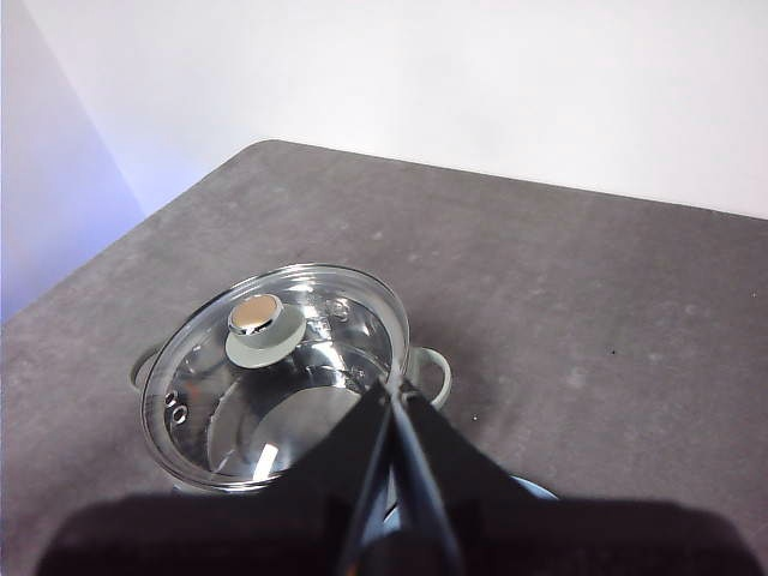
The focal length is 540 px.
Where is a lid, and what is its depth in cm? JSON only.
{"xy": [217, 419], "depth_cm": 54.1}
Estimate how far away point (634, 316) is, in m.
0.613
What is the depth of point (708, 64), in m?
0.616
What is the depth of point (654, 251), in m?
0.683
